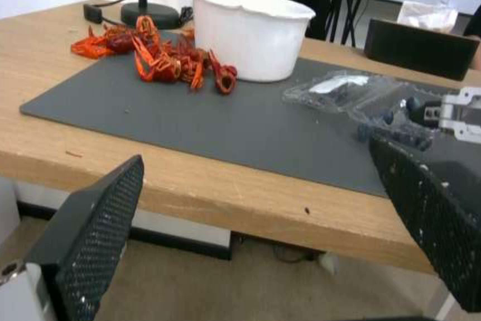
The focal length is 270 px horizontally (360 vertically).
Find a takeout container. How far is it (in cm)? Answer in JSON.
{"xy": [253, 30], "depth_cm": 41.0}
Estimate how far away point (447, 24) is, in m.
0.67
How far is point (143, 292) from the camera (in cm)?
101.2
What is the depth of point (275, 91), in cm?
43.6
